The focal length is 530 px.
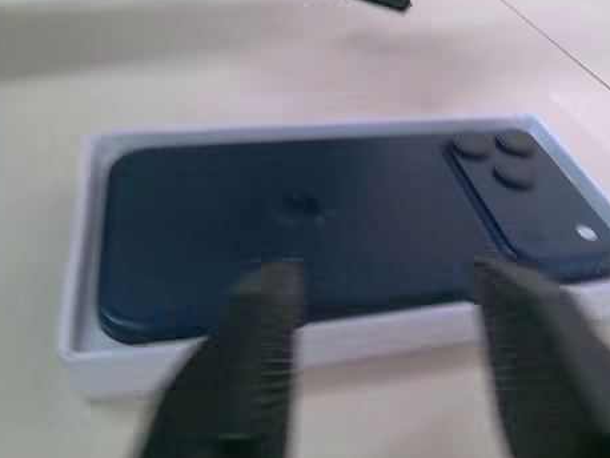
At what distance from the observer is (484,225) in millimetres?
161

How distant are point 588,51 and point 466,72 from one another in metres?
0.099

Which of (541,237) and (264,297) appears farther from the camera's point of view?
(541,237)

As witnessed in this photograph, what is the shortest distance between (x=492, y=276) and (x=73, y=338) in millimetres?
107

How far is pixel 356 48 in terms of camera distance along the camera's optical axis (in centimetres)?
29.0

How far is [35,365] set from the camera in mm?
143

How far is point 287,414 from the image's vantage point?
7.3 centimetres

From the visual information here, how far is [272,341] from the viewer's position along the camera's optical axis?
0.072 metres

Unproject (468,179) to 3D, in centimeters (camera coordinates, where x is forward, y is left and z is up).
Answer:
(18.7, -5.9, 1.8)

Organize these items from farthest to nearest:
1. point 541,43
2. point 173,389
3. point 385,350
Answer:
point 541,43 → point 385,350 → point 173,389

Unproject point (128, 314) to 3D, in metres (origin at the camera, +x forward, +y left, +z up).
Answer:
(0.136, 0.044, -0.022)

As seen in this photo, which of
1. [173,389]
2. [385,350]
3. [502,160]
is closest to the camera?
[173,389]

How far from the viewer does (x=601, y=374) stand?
0.061 metres

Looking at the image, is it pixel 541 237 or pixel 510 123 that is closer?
pixel 541 237

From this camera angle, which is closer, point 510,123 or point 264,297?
point 264,297

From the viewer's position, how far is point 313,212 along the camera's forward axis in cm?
15.9

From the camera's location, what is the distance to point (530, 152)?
0.653ft

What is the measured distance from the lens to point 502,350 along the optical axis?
3.15 inches

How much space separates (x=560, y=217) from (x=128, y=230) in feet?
0.460

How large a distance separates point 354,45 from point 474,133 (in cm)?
11.6

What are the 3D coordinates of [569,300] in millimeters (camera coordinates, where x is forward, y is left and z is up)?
(74, -38, -10)
